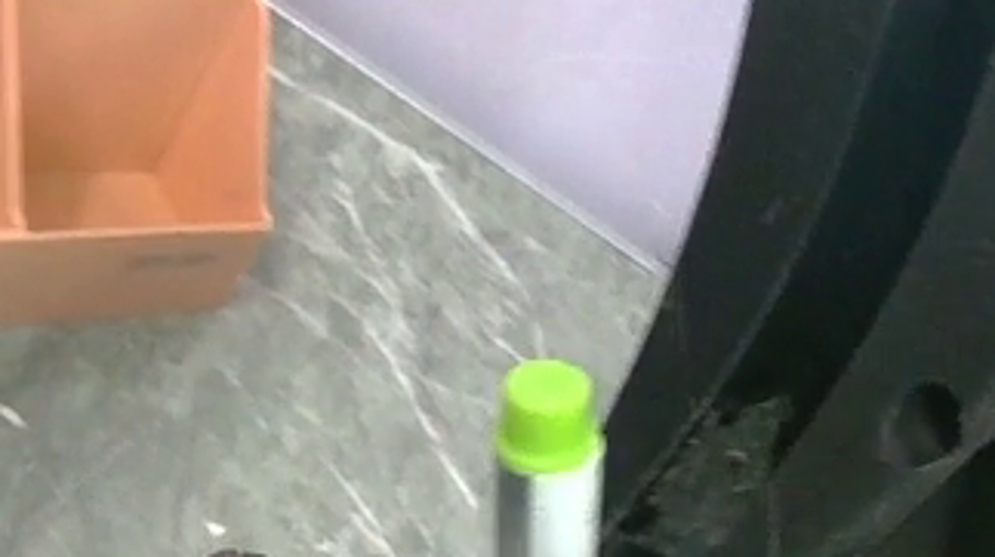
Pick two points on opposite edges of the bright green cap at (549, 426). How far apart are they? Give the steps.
Actual size ≈ 1.1 cm
Endpoints: (549, 361), (549, 472)
Apparent size = 472 - 361 = 111 px
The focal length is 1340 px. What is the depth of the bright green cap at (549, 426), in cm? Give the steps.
Depth = focal length * actual size / apparent size = 1340 * 1.1 / 111 = 13.3 cm
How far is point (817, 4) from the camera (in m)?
0.148
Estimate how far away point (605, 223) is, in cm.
67.5
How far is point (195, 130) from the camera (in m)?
0.452
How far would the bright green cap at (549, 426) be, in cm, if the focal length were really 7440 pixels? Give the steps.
Depth = focal length * actual size / apparent size = 7440 * 1.1 / 111 = 73.7 cm
